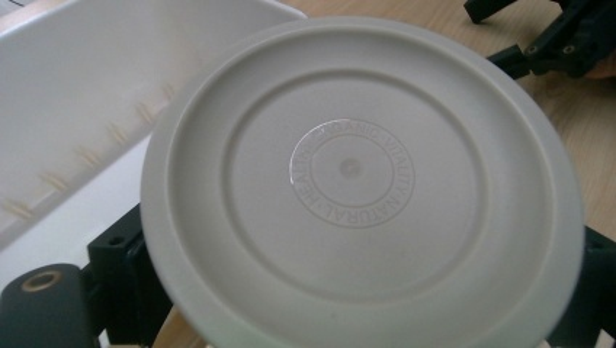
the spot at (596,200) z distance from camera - 19 cm
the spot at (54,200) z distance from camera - 21 cm
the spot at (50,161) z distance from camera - 20 cm
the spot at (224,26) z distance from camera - 20 cm
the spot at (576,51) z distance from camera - 18 cm
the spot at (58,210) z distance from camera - 21 cm
